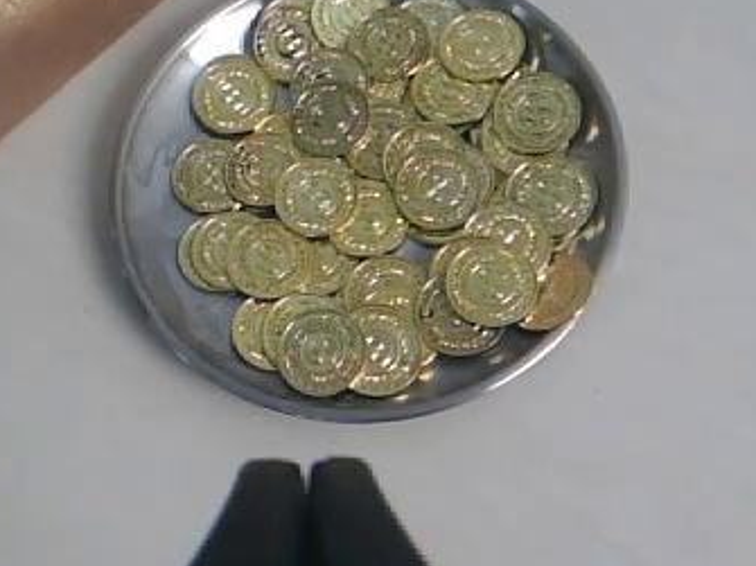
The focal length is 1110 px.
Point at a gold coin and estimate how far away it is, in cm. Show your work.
Position in the image: (484, 46)
Edges: (438, 45), (524, 45)
Apparent size = 524 - 438 = 86 px
Physical size: about 3.5 cm
Distance = focal length * physical size / apparent size = 1110 * 3.5 / 86 = 45.2 cm
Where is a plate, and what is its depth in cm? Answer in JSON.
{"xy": [192, 321], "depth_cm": 43.2}
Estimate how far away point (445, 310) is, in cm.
41.6
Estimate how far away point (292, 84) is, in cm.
46.9
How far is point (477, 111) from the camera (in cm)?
44.7
